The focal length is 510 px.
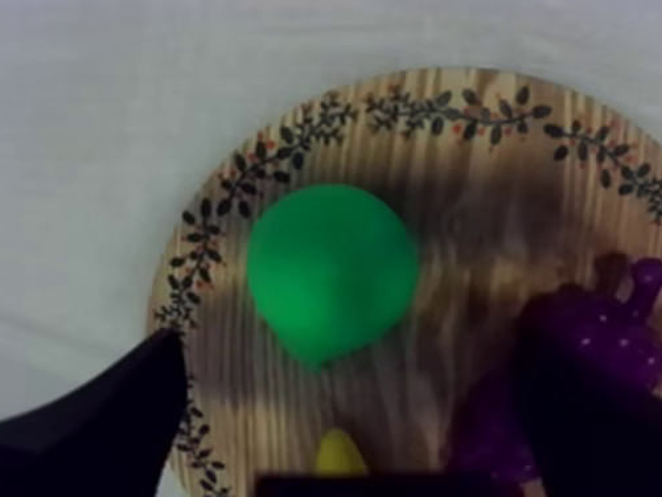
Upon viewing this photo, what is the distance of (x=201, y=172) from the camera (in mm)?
258

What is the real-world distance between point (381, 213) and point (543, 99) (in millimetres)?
96

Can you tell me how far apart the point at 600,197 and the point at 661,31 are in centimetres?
9.5

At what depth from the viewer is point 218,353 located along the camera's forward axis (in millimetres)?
259

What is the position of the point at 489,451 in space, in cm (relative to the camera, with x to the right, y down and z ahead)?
(7.1, 9.1, 20.9)

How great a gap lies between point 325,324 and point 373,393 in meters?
0.079

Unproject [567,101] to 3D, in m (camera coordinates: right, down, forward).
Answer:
(0.107, -0.067, 0.208)

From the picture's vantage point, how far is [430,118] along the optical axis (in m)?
0.224

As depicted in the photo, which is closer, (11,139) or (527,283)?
(527,283)

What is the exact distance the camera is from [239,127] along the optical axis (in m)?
0.250

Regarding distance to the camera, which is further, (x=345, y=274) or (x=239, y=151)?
(x=239, y=151)

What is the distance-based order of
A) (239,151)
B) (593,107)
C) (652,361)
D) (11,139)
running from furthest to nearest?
1. (11,139)
2. (239,151)
3. (593,107)
4. (652,361)

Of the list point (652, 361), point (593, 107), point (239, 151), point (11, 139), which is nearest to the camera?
point (652, 361)

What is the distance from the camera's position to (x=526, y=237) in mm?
228

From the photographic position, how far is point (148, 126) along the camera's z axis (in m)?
0.261

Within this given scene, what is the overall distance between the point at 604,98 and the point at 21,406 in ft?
1.352

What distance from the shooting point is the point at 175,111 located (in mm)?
257

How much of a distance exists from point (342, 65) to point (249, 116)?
5.3cm

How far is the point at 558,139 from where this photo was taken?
21.3 cm

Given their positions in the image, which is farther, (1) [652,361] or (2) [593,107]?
(2) [593,107]

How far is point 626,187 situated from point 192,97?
222 mm

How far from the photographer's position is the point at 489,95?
21.6cm

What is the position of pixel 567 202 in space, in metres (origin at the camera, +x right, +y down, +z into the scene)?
(0.110, -0.021, 0.219)
